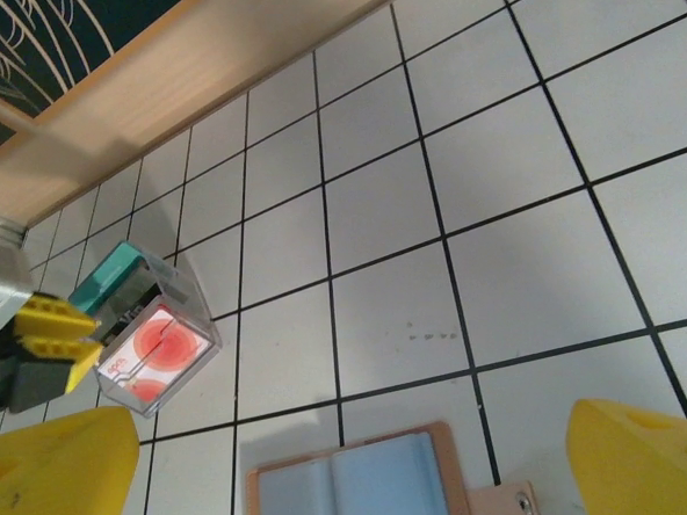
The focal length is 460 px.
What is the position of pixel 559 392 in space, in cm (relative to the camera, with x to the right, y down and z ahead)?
(12.2, 7.6, 25.7)

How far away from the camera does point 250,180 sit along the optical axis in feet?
1.616

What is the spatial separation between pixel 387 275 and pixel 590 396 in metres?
0.156

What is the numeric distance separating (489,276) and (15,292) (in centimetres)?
30.0

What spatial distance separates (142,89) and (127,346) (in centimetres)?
37.2

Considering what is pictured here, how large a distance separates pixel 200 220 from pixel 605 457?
486 millimetres

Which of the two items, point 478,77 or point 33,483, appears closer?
point 33,483

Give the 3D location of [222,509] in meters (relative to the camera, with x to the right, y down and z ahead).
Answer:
(-0.092, 0.192, 0.344)

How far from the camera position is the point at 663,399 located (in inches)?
9.13

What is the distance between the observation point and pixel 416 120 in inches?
15.76

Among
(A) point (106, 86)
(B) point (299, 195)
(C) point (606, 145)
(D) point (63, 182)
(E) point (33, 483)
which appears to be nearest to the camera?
(E) point (33, 483)

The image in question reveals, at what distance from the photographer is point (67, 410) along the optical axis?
0.501 meters

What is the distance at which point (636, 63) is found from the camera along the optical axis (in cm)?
31.3

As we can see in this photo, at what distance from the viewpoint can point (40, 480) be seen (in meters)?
0.066

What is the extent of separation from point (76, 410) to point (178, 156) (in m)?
0.328

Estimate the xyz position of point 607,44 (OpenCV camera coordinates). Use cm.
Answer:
(19.1, -15.4, 33.1)

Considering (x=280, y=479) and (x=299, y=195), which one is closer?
(x=280, y=479)

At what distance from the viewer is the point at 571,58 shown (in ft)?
1.121

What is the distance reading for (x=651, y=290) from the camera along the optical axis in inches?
10.00

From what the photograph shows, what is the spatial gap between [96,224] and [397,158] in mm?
473

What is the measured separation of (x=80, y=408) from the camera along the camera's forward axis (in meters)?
0.490

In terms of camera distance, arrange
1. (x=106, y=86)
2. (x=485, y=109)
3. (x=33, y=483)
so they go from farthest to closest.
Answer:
(x=106, y=86), (x=485, y=109), (x=33, y=483)

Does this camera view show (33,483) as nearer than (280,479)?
Yes
